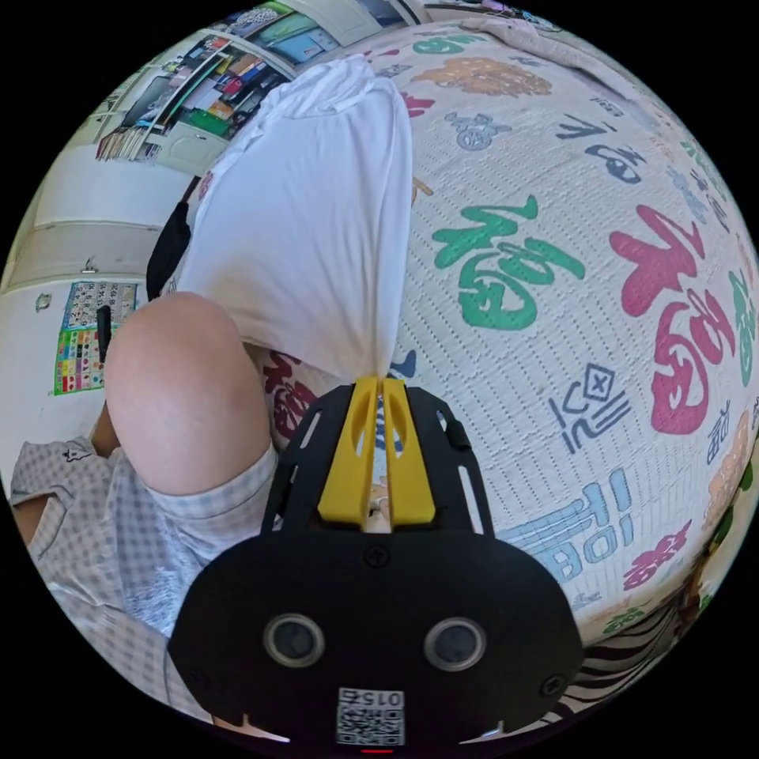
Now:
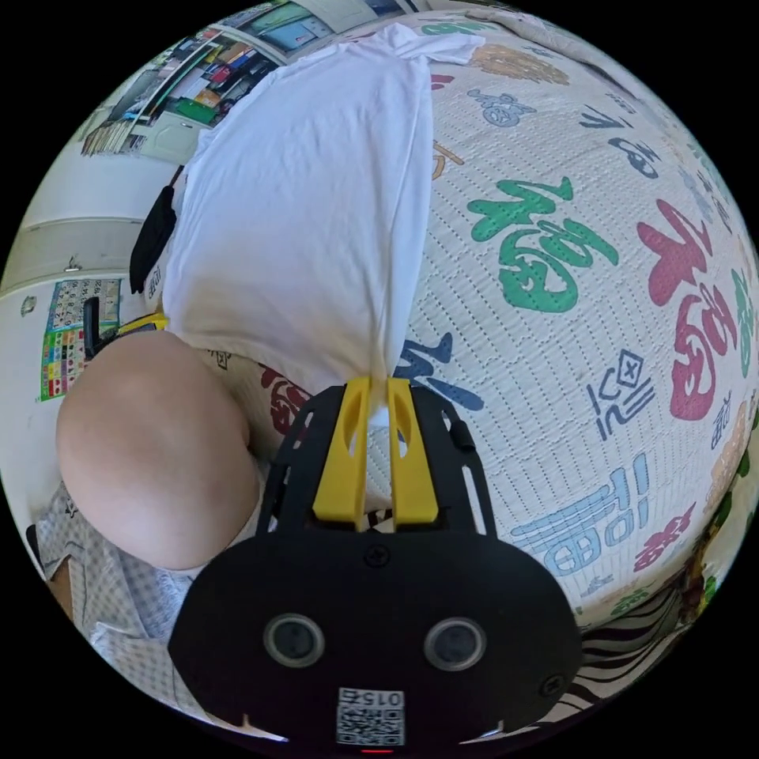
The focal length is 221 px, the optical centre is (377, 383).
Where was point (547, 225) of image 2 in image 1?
[507, 247]
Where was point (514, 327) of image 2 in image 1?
[472, 345]
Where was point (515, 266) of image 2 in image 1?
[474, 289]
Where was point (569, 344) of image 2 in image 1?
[528, 359]
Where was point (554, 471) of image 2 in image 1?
[519, 482]
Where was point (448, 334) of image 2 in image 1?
[413, 351]
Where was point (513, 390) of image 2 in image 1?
[472, 403]
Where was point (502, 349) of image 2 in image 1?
[461, 364]
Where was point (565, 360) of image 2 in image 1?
[524, 375]
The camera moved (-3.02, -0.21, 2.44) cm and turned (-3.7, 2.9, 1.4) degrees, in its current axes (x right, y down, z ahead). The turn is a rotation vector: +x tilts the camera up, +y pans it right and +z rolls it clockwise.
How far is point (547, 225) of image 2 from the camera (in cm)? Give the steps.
Same point in image 1: (507, 247)
Lens distortion: too large to triangulate
Estimated depth ≈ 10.1 cm
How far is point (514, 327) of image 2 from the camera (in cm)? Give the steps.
Same point in image 1: (472, 345)
Lens distortion: too large to triangulate
Estimated depth ≈ 12.7 cm
